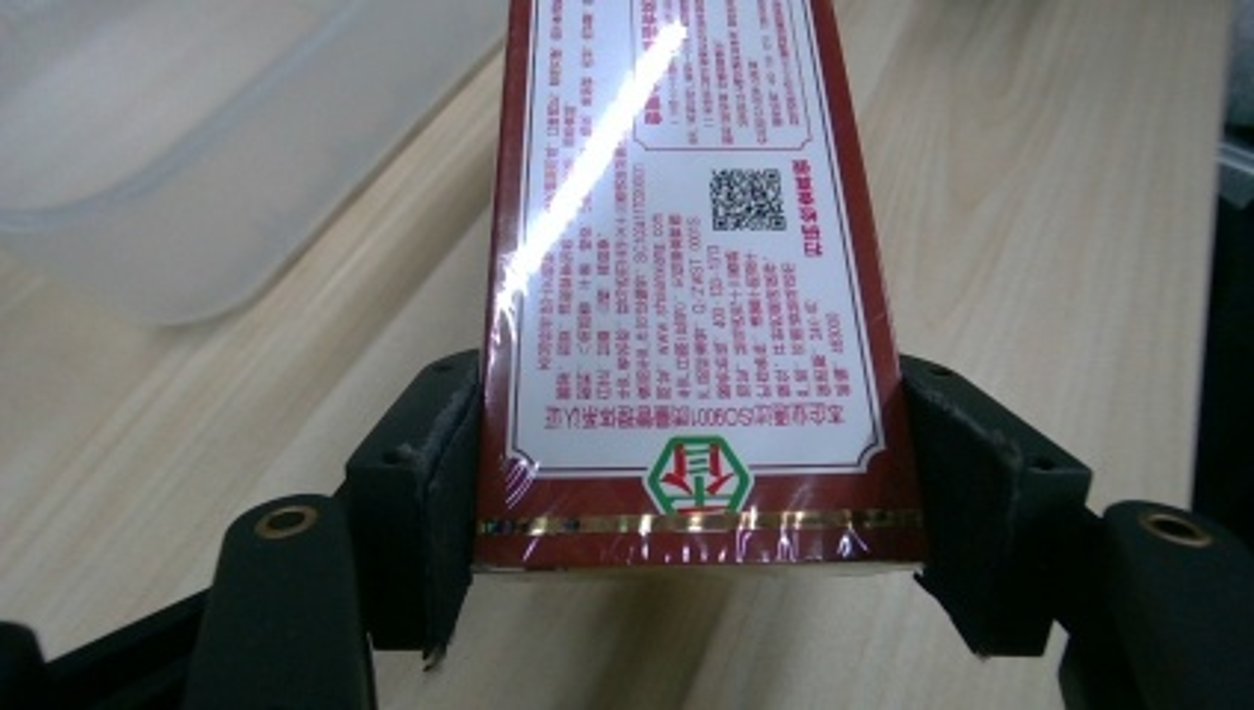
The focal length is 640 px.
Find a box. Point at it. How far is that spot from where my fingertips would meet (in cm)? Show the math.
Where the fingertips would meet: pixel (681, 398), depth ~ 11.4 cm
Box: pixel (699, 436), depth ~ 8.3 cm
Forward = object depth - fingertip depth = 8.3 - 11.4 = -3.1 cm
Right of the fingertips ~ 0.0 cm
Down from the fingertips ~ 0.3 cm
Total distance = sqrt(forward**2 + right**2 + down**2) = sqrt((-3.1)**2 + 0.0**2 + 0.3**2) = 3.1 cm
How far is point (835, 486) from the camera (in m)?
0.081
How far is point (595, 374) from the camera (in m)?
0.085
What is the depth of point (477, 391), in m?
0.085
